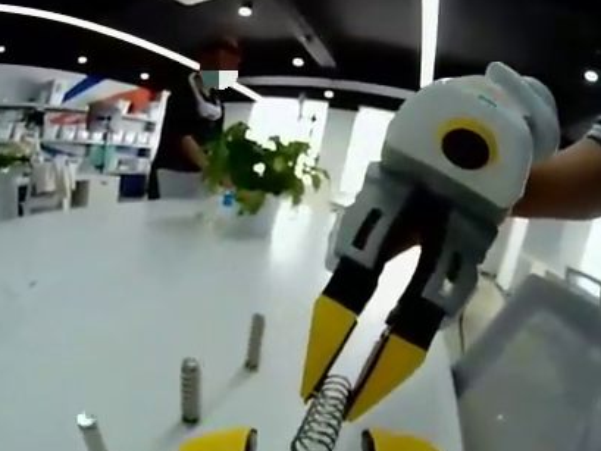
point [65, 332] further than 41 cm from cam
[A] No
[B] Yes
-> [A]
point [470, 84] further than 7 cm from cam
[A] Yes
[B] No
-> [A]
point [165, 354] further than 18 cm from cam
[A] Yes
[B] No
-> [A]
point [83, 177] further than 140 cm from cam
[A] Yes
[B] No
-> [A]
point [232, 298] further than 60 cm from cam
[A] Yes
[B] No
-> [B]
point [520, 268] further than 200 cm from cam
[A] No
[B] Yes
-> [B]
